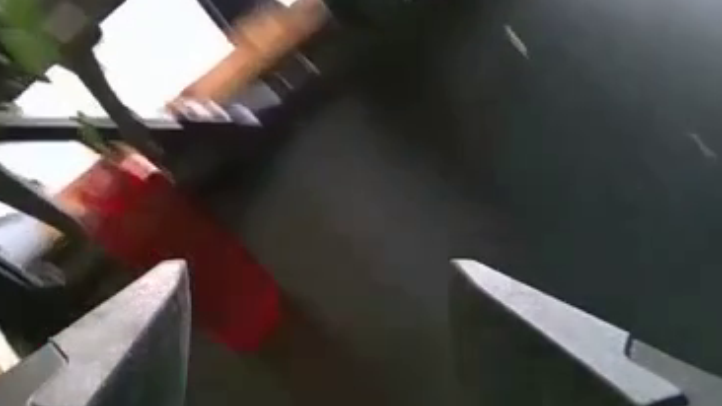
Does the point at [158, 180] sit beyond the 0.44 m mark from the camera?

no

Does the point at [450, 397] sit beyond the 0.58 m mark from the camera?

no

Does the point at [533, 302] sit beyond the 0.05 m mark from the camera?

yes

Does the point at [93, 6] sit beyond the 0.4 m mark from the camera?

no

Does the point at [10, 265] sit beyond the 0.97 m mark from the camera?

no

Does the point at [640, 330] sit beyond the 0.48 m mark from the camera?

no

